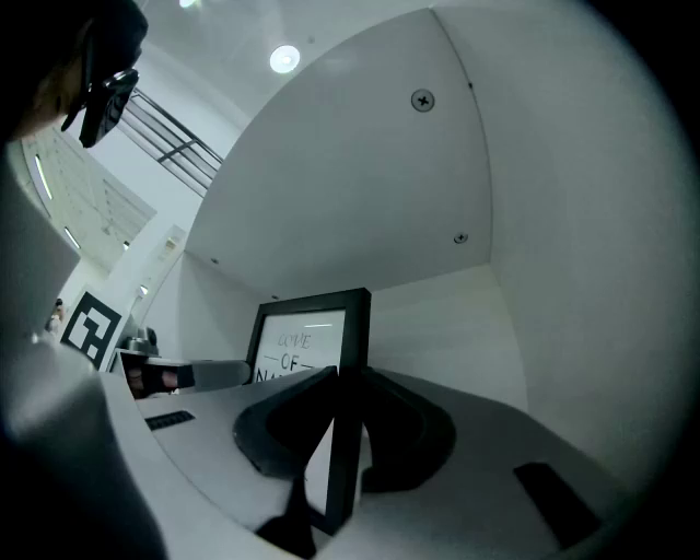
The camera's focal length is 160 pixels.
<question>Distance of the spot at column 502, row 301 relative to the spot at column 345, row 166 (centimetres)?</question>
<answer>That's roughly 21.1 centimetres.</answer>
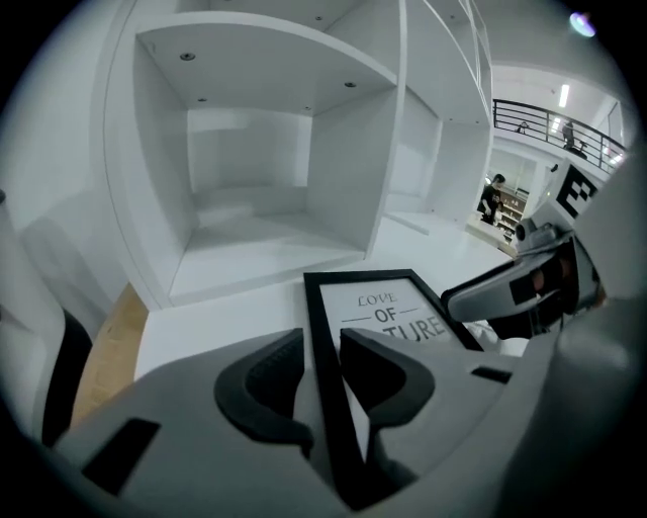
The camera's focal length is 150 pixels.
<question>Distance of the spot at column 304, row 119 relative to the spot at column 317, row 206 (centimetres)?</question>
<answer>That's roughly 21.6 centimetres.</answer>
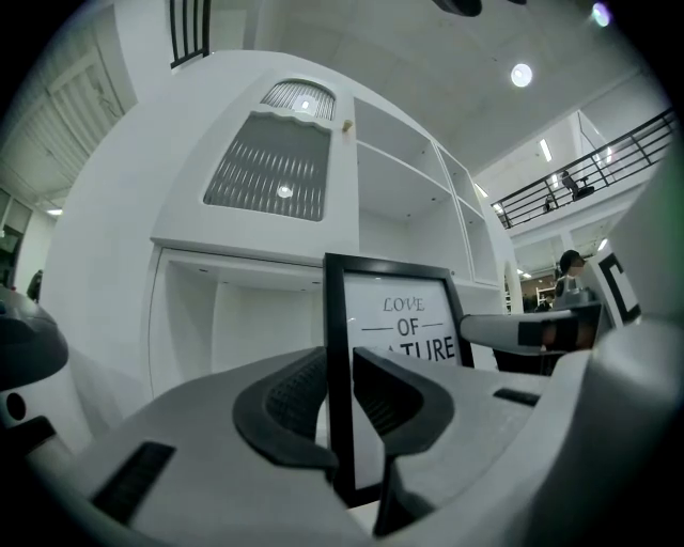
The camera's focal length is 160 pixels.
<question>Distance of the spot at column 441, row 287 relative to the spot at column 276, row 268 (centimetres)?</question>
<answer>That's roughly 18.3 centimetres.</answer>
